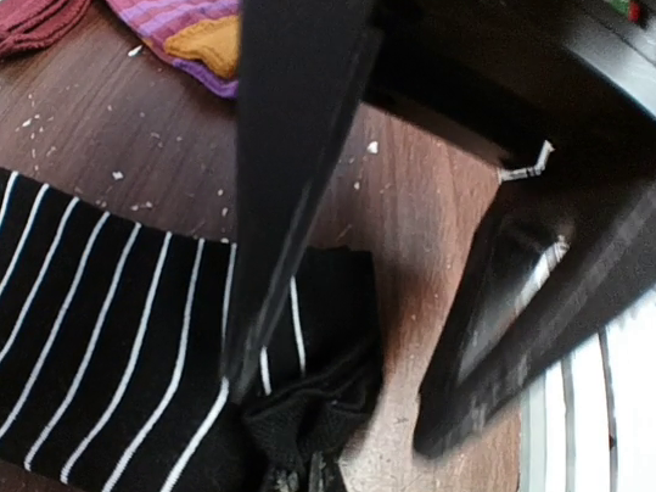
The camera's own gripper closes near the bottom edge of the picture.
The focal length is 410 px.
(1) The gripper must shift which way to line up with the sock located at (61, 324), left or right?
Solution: left
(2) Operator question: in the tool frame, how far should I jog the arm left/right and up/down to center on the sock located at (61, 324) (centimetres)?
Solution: 6.4 to the left and 3.2 up
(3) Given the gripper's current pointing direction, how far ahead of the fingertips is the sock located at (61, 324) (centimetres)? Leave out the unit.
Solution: 1.7
